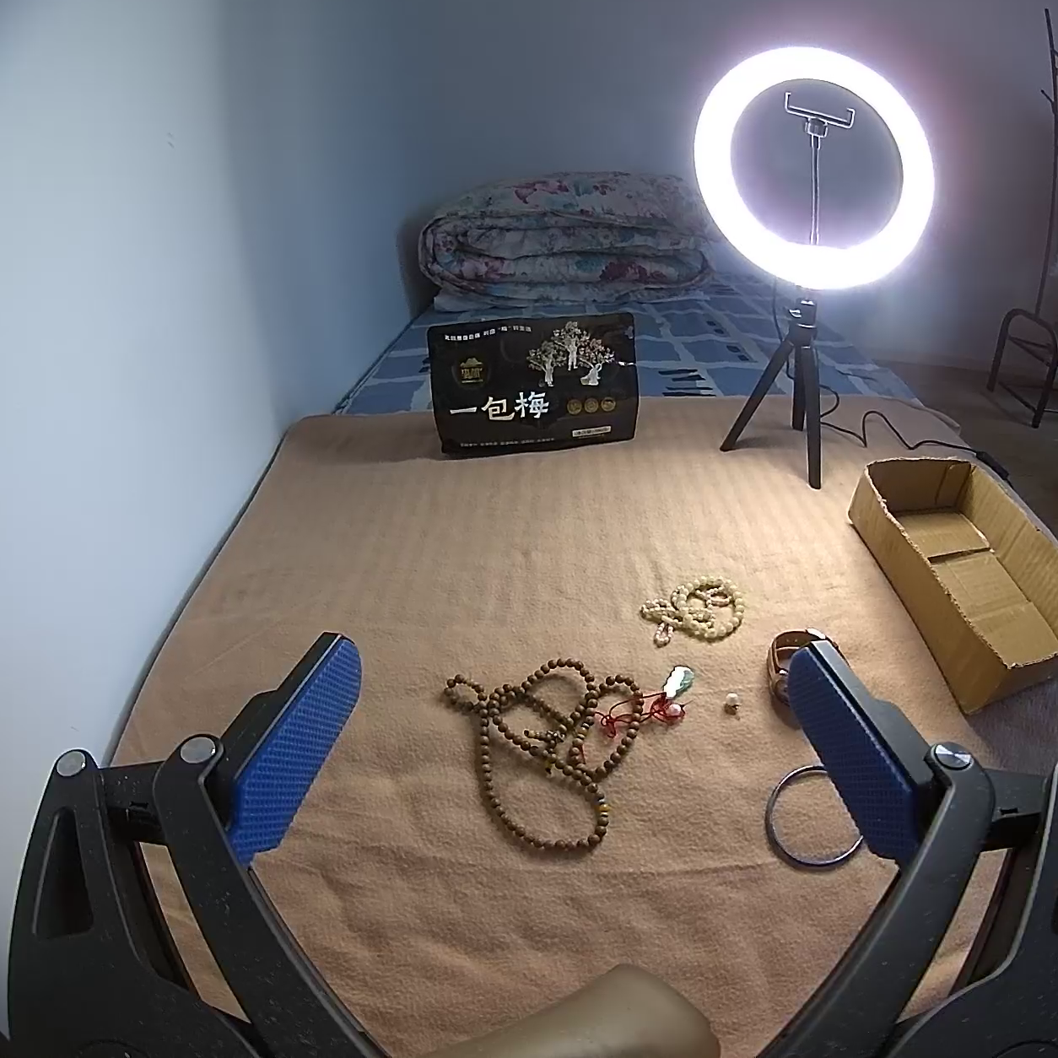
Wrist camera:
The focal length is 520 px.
Q1. To move the cardboard box near 1000,607 away from the middle of the image, do I slide it right or left?
A1. right

Q2. If this photo were cut into a left photo and a right photo, which one, left or right, would the cardboard box near 1000,607 mostly be missing from?
A2. left

